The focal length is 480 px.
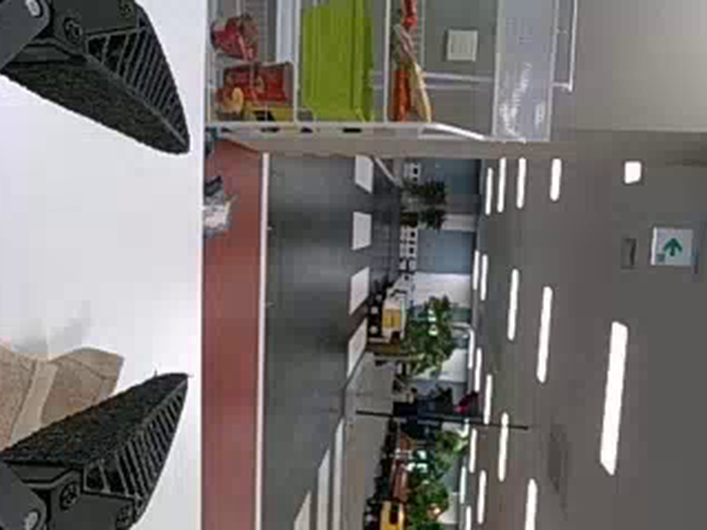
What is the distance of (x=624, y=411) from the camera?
3.75 meters

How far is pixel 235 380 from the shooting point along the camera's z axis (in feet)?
9.35

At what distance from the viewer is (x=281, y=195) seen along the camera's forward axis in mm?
3551

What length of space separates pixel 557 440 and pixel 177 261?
6.00 meters

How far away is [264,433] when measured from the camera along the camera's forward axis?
337.0 centimetres

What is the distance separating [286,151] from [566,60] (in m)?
1.56

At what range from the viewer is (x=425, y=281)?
10.66m

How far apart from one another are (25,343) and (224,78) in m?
1.39

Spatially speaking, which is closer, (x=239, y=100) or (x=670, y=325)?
(x=239, y=100)

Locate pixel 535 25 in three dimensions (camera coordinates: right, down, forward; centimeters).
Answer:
(59.7, -78.5, 152.7)

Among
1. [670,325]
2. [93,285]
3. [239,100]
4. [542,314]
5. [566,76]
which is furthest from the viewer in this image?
[542,314]

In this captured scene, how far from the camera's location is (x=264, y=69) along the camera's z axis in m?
1.54

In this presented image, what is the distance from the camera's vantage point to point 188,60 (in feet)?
1.68

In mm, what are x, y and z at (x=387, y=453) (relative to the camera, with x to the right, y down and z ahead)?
(775, 4208, 10620)

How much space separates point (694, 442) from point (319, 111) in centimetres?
292.8

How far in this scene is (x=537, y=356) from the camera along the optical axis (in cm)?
668.8

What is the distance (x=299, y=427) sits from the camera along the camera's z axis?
429.0 centimetres

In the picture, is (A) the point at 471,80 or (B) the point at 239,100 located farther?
(A) the point at 471,80

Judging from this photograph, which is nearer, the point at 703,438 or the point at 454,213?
the point at 703,438

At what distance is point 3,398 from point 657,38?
2367 millimetres

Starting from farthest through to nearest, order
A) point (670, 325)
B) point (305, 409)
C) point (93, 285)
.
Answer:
point (305, 409) > point (670, 325) > point (93, 285)

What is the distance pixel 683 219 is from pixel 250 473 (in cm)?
326.7

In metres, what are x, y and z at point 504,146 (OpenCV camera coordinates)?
(0.748, -0.583, 2.322)
